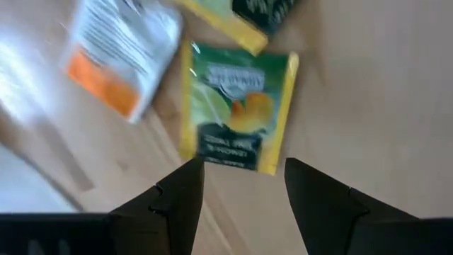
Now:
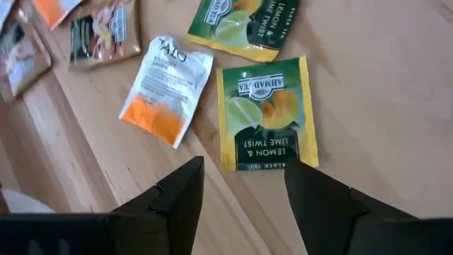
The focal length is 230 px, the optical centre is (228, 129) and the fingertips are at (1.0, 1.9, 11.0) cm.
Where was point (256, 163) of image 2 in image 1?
[216, 158]
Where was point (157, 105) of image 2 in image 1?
[106, 71]
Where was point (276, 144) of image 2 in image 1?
[239, 146]
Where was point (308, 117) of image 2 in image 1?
[279, 125]
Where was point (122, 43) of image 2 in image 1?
out of view
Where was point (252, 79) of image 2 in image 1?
[227, 71]
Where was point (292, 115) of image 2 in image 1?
[263, 121]
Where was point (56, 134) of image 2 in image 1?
out of view
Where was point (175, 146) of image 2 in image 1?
[131, 120]
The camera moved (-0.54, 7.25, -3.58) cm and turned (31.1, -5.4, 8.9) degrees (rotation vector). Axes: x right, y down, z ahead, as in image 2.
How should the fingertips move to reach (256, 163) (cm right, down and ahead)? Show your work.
Match in image 1: (216, 158)
Lens distortion: small
Corrected for the turn = (216, 158) rotated by (-31.1, 5.4, -8.9) degrees = (255, 310)
Parallax in y = 310 - 163 = 147 px
Pixels from centre = 310 - 129 = 181 px
Depth = (focal length * move down - pixels from centre * move ahead) / parallax = (230 * 7.25 - 181 * (-3.58)) / 147 = (1667.5 - (-647.98)) / 147 = 2315.48 / 147 = 15.8 cm
Right of the camera = (x - centre x) * depth / focal length = (256 - 228) * 15.8 / 230 = 1.9 cm
Down from the camera = (y - centre y) * depth / focal length = (163 - 129) * 15.8 / 230 = 2.3 cm
Offset = (right, down, depth) - fingertips = (1.9, 2.3, 15.8) - (1.0, 1.9, 11.0) = (0.9, 0.4, 4.8) cm
Between the fingers? no
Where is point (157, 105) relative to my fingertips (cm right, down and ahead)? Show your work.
Match in image 1: (106, 71)
Lens distortion: small
Corrected for the turn = (106, 71) rotated by (-31.1, 5.4, -8.9) degrees = (132, 217)
Parallax in y = 217 - 105 = 112 px
Pixels from centre = 217 - 129 = 88 px
Depth = (focal length * move down - pixels from centre * move ahead) / parallax = (230 * 7.25 - 88 * (-3.58)) / 112 = (1667.5 - (-315.04)) / 112 = 1982.54 / 112 = 17.7 cm
Right of the camera = (x - centre x) * depth / focal length = (157 - 228) * 17.7 / 230 = -5.5 cm
Down from the camera = (y - centre y) * depth / focal length = (105 - 129) * 17.7 / 230 = -1.8 cm
Offset = (right, down, depth) - fingertips = (-5.5, -1.8, 17.7) - (1.0, 1.9, 11.0) = (-6.5, -3.7, 6.7) cm
Between the fingers? no
